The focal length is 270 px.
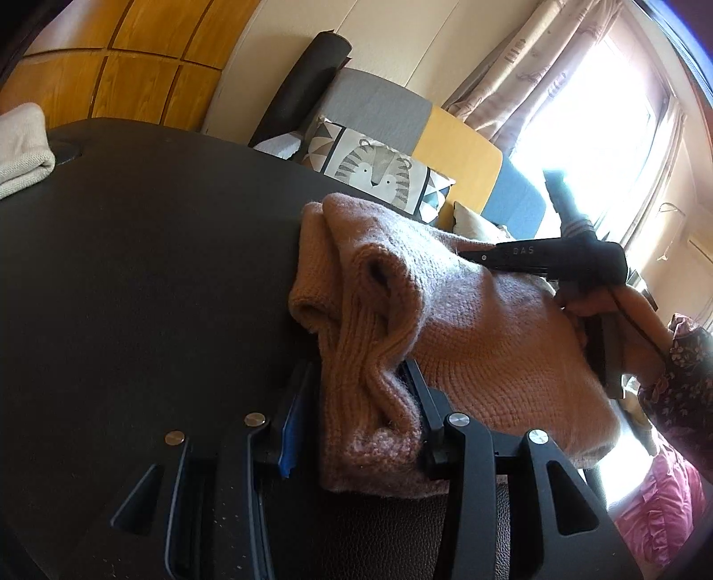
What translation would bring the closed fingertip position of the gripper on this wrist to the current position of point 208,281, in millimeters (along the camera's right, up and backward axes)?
(-89, 46, -26)

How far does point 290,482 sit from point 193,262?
0.145m

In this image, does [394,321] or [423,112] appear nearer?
[394,321]

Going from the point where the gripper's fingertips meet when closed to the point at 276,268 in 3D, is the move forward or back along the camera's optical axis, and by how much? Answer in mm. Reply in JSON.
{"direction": "forward", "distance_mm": 67}

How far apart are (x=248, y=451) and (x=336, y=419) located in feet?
0.133

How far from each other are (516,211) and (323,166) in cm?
86.3

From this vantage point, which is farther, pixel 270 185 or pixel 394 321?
pixel 270 185

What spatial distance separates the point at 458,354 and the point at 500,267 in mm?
120

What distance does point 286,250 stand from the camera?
222mm

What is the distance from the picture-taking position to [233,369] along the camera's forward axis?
122 millimetres

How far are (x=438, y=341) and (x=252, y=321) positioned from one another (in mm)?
102

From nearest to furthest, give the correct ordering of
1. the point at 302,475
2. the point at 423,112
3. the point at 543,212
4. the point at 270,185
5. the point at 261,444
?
the point at 261,444 < the point at 302,475 < the point at 270,185 < the point at 423,112 < the point at 543,212

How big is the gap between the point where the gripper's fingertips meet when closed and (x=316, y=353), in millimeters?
31

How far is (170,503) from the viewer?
43 mm

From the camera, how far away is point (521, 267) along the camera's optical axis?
0.193 metres

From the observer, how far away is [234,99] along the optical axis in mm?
882

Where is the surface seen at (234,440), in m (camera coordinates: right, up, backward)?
(-0.035, -0.042, -0.069)

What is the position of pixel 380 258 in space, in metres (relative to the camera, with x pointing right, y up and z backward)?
(0.013, 0.017, -0.116)

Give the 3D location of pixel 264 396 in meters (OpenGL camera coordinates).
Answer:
(-0.041, -0.045, -0.119)

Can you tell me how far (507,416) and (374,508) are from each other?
75mm

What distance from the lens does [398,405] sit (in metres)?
0.091

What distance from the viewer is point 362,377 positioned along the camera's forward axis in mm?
106

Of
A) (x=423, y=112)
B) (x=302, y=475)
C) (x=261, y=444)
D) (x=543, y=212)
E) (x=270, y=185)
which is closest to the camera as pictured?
(x=261, y=444)

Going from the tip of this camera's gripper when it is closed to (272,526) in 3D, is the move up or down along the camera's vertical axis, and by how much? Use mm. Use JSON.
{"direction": "down", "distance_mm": 51}

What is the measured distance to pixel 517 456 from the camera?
0.064m

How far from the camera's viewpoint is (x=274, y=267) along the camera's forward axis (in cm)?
19.8
